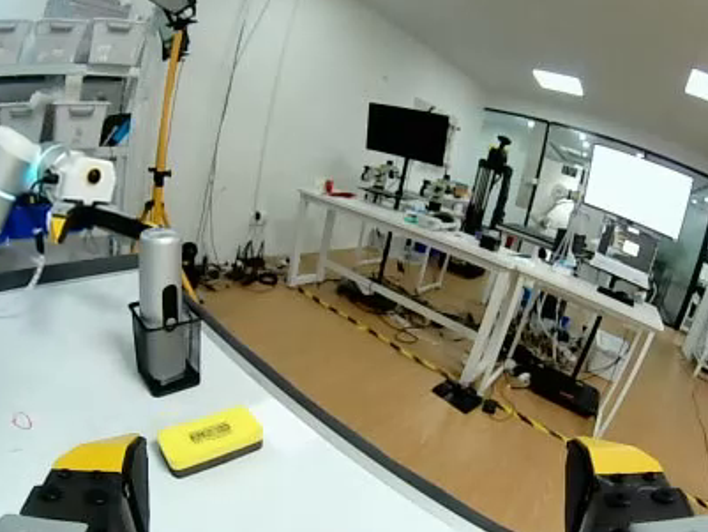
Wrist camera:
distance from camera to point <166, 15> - 4 feet
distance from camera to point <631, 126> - 14 feet
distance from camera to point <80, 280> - 2 feet
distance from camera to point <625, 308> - 5 feet
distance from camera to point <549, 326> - 9 feet
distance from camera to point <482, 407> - 6 feet
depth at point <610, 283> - 5 feet
